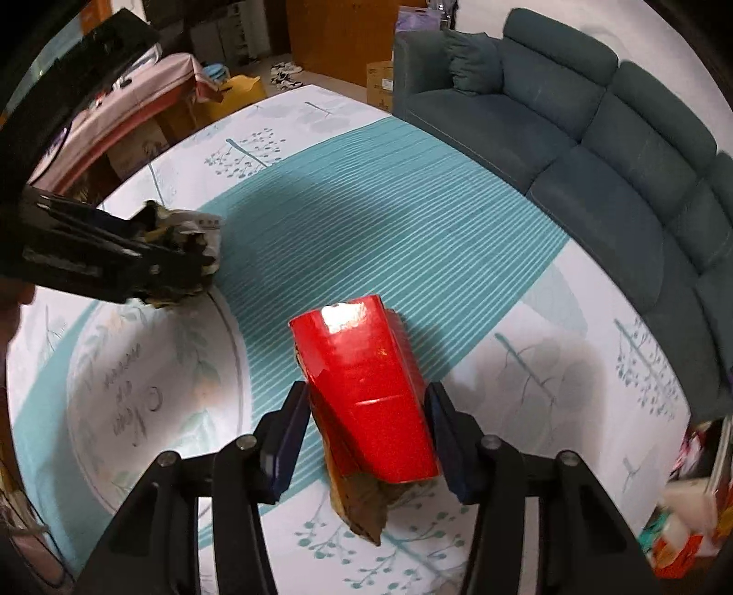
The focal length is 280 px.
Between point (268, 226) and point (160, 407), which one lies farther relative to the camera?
point (268, 226)

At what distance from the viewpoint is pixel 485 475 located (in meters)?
0.06

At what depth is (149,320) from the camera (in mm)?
157

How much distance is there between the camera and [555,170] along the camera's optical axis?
0.69 meters

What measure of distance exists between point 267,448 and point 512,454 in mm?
70

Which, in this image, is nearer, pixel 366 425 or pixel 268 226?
pixel 366 425

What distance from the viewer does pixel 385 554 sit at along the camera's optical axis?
10.7cm

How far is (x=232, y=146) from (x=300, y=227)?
0.540 feet

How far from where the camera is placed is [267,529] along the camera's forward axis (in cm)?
11.0

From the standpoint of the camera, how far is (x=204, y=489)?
0.06 m

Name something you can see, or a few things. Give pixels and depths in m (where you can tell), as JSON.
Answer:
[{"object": "dark teal sofa", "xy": [595, 137]}, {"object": "glossy red cardboard box", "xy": [366, 388], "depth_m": 0.097}]

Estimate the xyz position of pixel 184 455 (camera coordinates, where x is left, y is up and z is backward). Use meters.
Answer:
(0.108, -0.082, -0.123)

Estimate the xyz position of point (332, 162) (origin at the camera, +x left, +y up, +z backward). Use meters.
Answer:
(0.031, 0.134, -0.217)

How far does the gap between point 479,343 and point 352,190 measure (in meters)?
0.14

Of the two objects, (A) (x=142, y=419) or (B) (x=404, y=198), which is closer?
(A) (x=142, y=419)

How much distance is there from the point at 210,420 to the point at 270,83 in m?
2.63

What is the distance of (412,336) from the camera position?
6.11 inches

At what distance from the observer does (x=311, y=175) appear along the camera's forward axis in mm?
210
